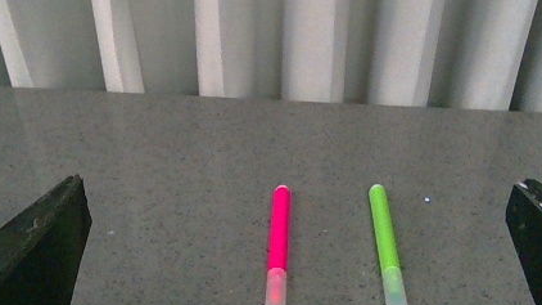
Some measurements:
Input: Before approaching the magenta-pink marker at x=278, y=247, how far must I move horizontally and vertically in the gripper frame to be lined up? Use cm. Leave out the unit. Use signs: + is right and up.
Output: [1.7, -25.9]
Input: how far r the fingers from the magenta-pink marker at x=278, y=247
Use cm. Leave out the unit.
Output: 33.8
